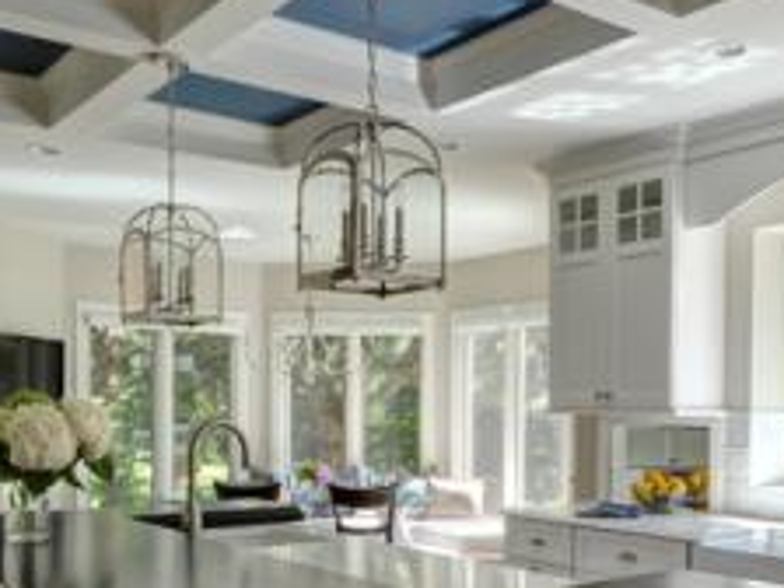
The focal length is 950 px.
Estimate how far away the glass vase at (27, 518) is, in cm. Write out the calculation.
Opposite edges: (23, 487), (23, 544)
Physical size ~ 15.8 cm
Apparent size = 544 - 487 = 57 px
Depth = focal length * physical size / apparent size = 950 * 15.8 / 57 = 263.3 cm
